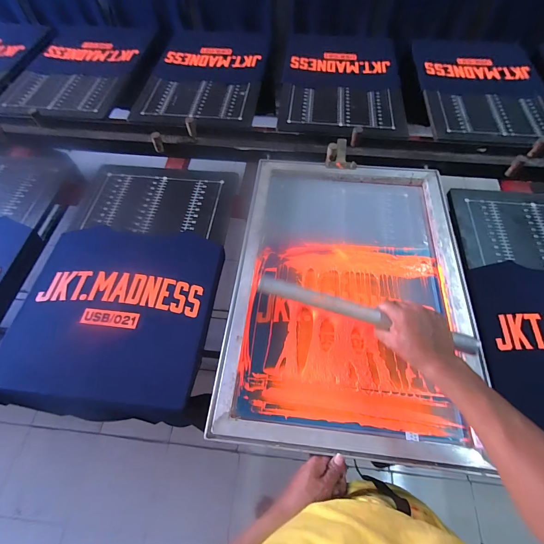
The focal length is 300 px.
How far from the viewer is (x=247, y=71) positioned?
1.032m

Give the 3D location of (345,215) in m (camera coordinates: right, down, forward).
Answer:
(0.181, -0.140, 0.735)

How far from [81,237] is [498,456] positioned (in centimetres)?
86.9

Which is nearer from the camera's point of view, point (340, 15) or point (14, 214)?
point (14, 214)

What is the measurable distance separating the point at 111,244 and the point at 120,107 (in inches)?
20.94

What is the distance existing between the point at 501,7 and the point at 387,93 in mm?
863

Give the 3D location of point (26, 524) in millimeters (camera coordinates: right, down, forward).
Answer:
(-898, 923, 1085)

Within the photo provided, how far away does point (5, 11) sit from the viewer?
1473mm

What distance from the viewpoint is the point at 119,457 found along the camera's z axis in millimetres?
1283

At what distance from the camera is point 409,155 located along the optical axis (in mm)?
824

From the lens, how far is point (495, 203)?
2.394 ft

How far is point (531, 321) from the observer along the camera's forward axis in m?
0.593

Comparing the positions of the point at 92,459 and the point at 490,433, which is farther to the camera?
the point at 92,459

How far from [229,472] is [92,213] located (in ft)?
3.542

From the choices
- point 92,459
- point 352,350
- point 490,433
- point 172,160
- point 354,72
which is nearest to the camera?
point 490,433

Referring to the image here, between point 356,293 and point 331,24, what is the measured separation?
4.770 feet

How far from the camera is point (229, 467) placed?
118.7 centimetres

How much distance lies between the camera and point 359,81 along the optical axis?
1007 mm

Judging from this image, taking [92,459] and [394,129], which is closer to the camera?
[394,129]

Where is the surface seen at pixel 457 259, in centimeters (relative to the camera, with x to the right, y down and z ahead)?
(39.8, -2.7, 63.5)

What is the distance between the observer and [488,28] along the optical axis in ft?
4.263

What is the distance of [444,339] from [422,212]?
1.333 ft

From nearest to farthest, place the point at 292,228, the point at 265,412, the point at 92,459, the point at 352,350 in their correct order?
the point at 265,412 → the point at 352,350 → the point at 292,228 → the point at 92,459
